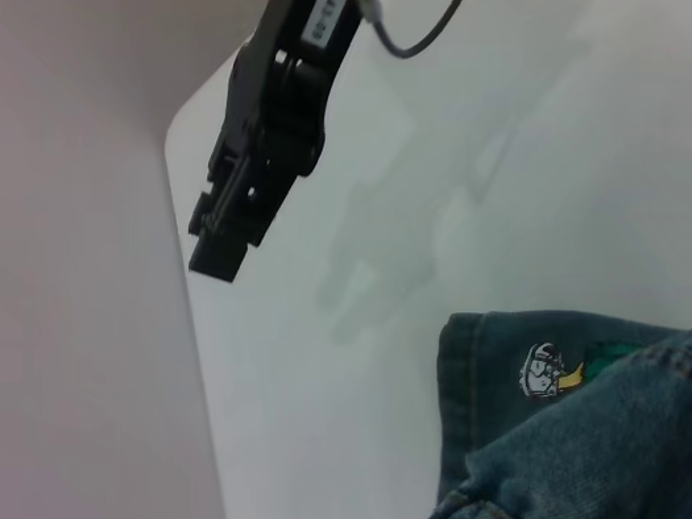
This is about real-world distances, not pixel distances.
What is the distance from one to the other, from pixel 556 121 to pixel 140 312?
0.29 meters

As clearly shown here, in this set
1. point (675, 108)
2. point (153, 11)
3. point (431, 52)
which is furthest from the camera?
point (153, 11)

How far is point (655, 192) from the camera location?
35.1 centimetres

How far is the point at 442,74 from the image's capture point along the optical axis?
0.46 m

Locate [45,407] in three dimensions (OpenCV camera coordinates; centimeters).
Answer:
(-16.6, 8.2, 44.5)

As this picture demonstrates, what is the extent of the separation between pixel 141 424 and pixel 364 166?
0.21 m

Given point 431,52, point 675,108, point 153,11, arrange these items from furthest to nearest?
point 153,11, point 431,52, point 675,108

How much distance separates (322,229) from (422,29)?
5.19 inches

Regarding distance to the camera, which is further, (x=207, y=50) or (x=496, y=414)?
(x=207, y=50)

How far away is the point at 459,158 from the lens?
0.43 meters

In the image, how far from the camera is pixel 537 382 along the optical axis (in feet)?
1.16

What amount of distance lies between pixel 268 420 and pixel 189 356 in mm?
89

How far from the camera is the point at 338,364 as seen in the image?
459 mm

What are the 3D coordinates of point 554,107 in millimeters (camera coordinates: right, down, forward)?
(102, -75, 398)

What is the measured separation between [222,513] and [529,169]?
279mm

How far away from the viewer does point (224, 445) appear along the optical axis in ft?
1.68

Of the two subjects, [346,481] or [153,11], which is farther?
[153,11]

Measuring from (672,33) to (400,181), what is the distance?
159mm

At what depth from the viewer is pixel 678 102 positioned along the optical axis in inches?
13.96

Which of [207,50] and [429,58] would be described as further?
[207,50]

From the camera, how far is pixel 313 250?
0.50 metres

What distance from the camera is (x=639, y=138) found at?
36.3 cm

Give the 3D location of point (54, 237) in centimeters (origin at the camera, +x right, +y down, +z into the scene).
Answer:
(-18.5, -1.4, 51.7)
